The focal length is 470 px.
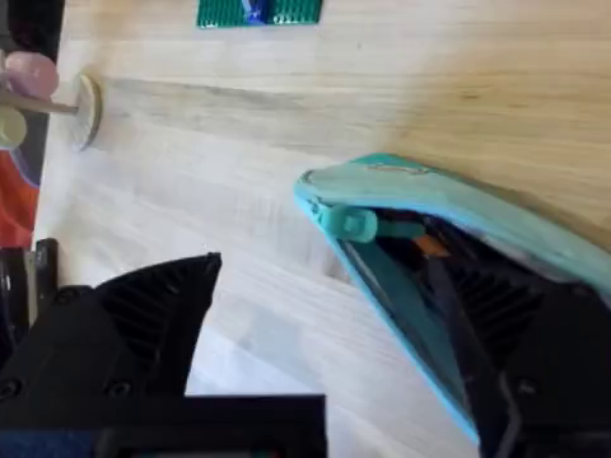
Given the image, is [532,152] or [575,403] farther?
[532,152]

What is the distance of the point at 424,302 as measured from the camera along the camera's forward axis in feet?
0.774

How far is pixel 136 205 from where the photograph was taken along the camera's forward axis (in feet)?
1.771

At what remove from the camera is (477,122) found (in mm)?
292

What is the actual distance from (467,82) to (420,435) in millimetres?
237

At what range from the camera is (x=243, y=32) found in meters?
0.434

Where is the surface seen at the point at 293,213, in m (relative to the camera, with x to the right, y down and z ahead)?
(-0.010, -0.013, 0.388)

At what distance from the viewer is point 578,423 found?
0.304 feet

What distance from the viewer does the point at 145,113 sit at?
534 mm

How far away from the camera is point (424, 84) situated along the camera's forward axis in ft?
1.040

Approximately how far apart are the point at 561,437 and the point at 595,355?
1.08 inches

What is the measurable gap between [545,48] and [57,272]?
25.50 inches

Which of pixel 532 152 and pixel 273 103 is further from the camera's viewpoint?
pixel 273 103

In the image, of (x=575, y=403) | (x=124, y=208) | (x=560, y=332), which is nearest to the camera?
(x=575, y=403)

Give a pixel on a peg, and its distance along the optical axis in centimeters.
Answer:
[85, 111], 60.9 centimeters

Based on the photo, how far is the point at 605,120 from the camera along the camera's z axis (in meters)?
0.248

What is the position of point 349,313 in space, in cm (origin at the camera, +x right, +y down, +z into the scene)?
(3.3, 6.4, 35.1)

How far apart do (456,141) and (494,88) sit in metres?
0.039
